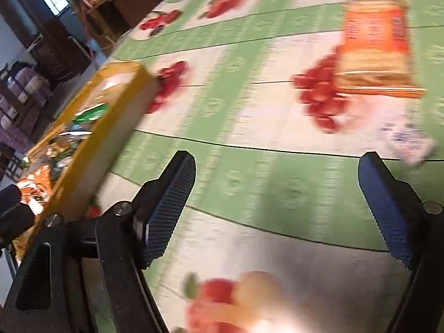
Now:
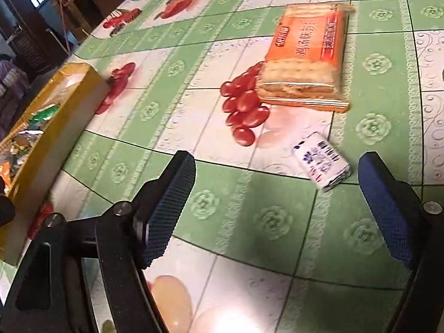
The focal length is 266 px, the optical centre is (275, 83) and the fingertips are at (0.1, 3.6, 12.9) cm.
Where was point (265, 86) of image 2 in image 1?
[347, 76]
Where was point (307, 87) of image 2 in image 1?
[386, 75]
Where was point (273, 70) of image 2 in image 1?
[350, 61]
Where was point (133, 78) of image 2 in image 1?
[187, 76]
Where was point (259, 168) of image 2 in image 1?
[348, 153]
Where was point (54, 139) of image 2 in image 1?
[102, 139]
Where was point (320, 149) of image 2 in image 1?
[409, 129]
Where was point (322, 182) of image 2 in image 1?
[415, 159]
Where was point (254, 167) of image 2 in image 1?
[343, 153]
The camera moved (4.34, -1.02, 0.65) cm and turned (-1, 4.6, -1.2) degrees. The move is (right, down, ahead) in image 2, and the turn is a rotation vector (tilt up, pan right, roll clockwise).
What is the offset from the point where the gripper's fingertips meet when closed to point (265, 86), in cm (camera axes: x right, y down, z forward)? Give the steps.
Same point in image 1: (347, 76)
Lens distortion: small
Corrected for the turn = (347, 76) rotated by (1, -4.6, 1.2) degrees = (325, 73)
Shift in x = 325 − 265 = 60 px
Pixels from centre = 325 − 275 = 50 px
Depth = (focal length × move right − pixels from centre × move ahead) ÷ shift = (266 × 4.34 − 50 × 0.65) ÷ 60 = (1154.44 − 32.5) ÷ 60 = 1121.94 ÷ 60 = 18.7 cm
Right of the camera = (x − centre x) × depth ÷ focal length = (265 − 275) × 18.7 ÷ 266 = -0.7 cm
Down from the camera = (y − centre y) × depth ÷ focal length = (86 − 83) × 18.7 ÷ 266 = 0.2 cm
Offset = (right, down, depth) − fingertips = (-0.7, 0.2, 18.7) − (0.1, 3.6, 12.9) = (-0.8, -3.4, 5.8) cm
Between the fingers? no
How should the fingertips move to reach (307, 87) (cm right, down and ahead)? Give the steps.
Same point in image 1: (386, 75)
Lens distortion: too large to triangulate
Depth ≈ 17.7 cm
Right of the camera = (x − centre x) × depth ÷ focal length = (307 − 275) × 17.7 ÷ 266 = 2.1 cm
Down from the camera = (y − centre y) × depth ÷ focal length = (87 − 83) × 17.7 ÷ 266 = 0.3 cm
Offset = (right, down, depth) − fingertips = (2.1, 0.3, 17.7) − (0.1, 3.6, 12.9) = (2.0, -3.3, 4.8) cm
Between the fingers? no
